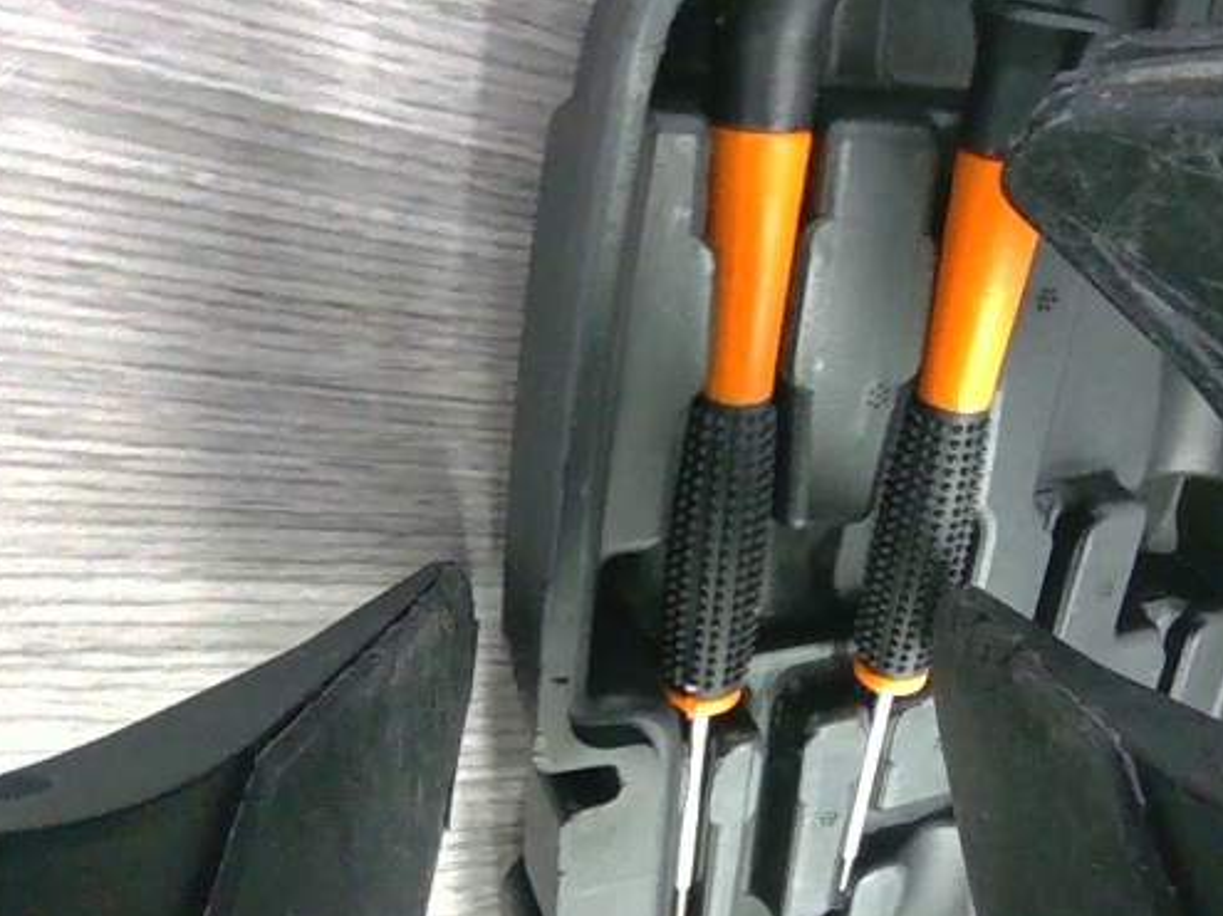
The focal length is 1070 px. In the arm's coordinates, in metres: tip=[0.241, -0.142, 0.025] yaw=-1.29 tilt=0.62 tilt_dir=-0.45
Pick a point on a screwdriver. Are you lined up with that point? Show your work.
Screwdriver: pixel (1033, 38)
Going straight down, the gripper lands at: (692, 603)
Offset right in the picture ≈ 0.034 m
Offset up in the picture ≈ 0.074 m
Picture right, in the arm's axes = (cos(yaw), sin(yaw)) = (cos(-1.29), sin(-1.29)) = (0.277, -0.961)
Picture up, in the arm's axes = (-sin(yaw), cos(yaw)) = (0.961, 0.277)
Move = offset right × picture right + offset up × picture up = 0.034 × (0.277, -0.961) + 0.074 × (0.961, 0.277) = (0.081, -0.012) m
New position = tip + move = (0.241, -0.142) + (0.081, -0.012) = (0.322, -0.154) m
Length of the move = √(0.081² + (-0.012)²) = 0.082 m
Lined up (within 0.02 m)? 0.082 ≥ 0.02, so no
